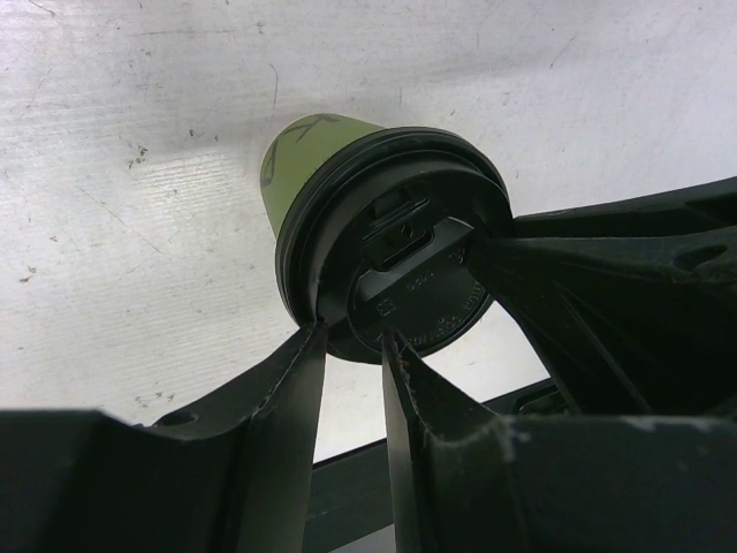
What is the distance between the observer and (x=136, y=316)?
248 millimetres

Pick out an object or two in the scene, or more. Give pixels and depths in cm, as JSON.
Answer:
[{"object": "green cup", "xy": [302, 156], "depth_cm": 17.6}]

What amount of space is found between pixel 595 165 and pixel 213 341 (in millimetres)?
293

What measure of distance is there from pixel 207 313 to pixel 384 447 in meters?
0.21

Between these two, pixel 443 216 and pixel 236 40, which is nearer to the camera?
pixel 443 216

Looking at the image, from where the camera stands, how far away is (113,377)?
0.26 meters

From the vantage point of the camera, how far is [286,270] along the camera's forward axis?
14.3 centimetres

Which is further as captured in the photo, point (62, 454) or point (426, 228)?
point (426, 228)

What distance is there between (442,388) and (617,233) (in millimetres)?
82

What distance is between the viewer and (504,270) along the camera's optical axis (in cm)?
14.4

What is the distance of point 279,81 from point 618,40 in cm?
21.9

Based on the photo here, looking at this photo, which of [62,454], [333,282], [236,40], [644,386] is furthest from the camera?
[236,40]

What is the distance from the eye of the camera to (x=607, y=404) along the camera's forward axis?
4.95 inches

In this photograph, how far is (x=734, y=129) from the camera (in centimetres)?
37.0

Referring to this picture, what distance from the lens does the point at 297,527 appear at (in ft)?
0.33

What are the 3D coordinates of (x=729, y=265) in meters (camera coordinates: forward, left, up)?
(0.083, -0.067, 0.003)

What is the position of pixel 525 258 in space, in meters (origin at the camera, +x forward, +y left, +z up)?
(0.134, -0.047, 0.007)

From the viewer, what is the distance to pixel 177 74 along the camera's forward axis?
0.20 metres
